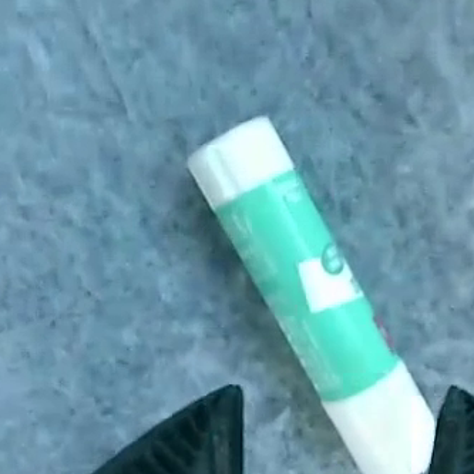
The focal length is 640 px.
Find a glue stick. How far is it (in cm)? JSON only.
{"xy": [303, 298], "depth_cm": 12.4}
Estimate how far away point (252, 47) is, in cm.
13.3
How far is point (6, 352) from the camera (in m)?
0.140
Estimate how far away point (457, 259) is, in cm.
13.8
